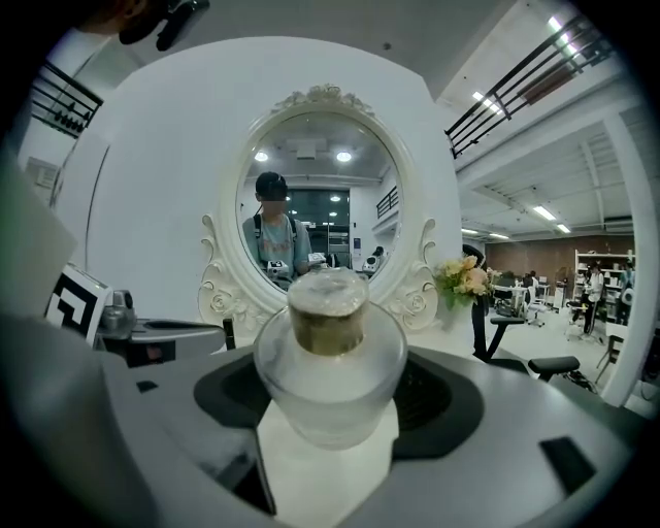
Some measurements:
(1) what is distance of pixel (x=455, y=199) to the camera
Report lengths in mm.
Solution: 417
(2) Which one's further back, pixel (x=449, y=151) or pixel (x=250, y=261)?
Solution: pixel (x=449, y=151)
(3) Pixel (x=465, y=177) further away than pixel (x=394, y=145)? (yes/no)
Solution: Yes.
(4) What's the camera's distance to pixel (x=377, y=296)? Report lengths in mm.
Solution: 364
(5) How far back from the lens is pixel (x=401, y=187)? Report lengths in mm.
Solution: 387
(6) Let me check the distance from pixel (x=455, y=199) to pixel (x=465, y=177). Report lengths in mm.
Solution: 2603
